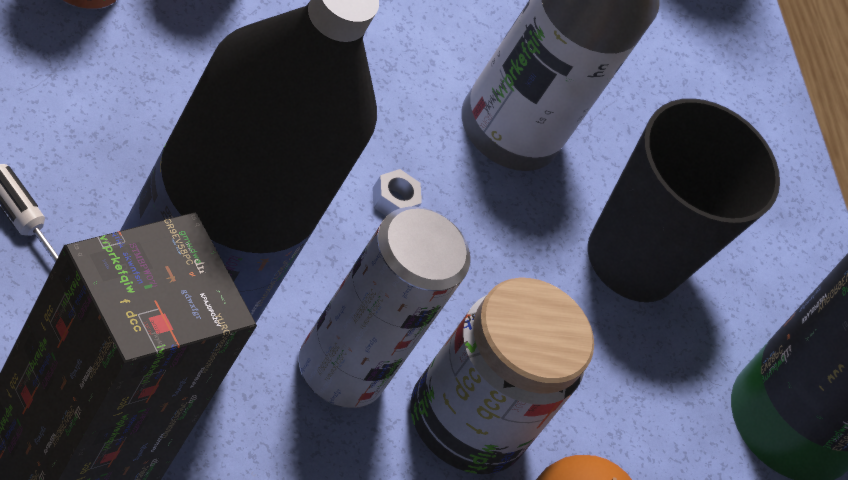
If I'm looking through this camera, how far away is the nut near (398,185)? (Unit: feet) Roughly is fine.
Answer:
~5ft.
Give me the depth of the screwdriver near (22,208). (Unit: feet) Roughly is fine.
Answer:
~5ft.
Between the can near (384,306) and the cup near (703,172), what's the distance? (Unit: feet) Roughly is fine.
Answer:
~1ft.
How far back from the lens is the cup near (703,172)? (Unit: feet) Roughly is fine.
Answer:
~5ft.
How far back from the lens is pixel (8,285)? (Unit: feet) Roughly is fine.
Answer:
~5ft.
Is pixel (350,175) nearer the camera than pixel (323,195) is? Write 1 for yes and 0 for no.
Answer:
0
